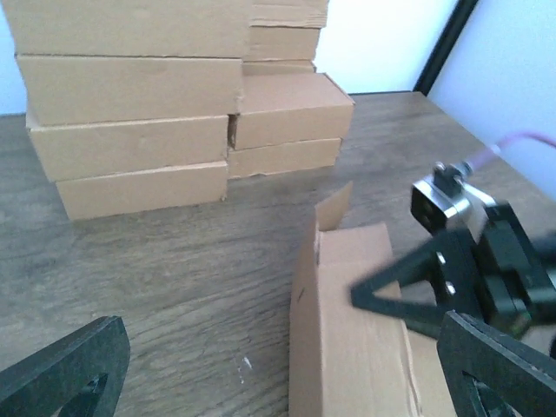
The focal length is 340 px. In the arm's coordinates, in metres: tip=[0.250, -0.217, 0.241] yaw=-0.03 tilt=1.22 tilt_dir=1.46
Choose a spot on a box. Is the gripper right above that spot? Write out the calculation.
Box: pixel (72, 90)
Going straight down, the gripper lands: below the picture
Gap right in the picture ≈ -0.164 m
Gap up in the picture ≈ 0.229 m
Picture right, in the arm's axes = (cos(yaw), sin(yaw)) = (cos(-0.03), sin(-0.03)) = (1.000, -0.030)
Picture up, in the arm's axes = (-sin(yaw), cos(yaw)) = (0.030, 1.000)
Move = gap right · picture right + gap up · picture up = -0.164 · (1.000, -0.030) + 0.229 · (0.030, 1.000) = (-0.157, 0.234) m
Goal = tip + move = (0.250, -0.217) + (-0.157, 0.234) = (0.093, 0.017) m
Distance to move = √((-0.157)² + 0.234²) = 0.282 m
Lined up (within 0.02 m)? 0.282 ≥ 0.02, so no
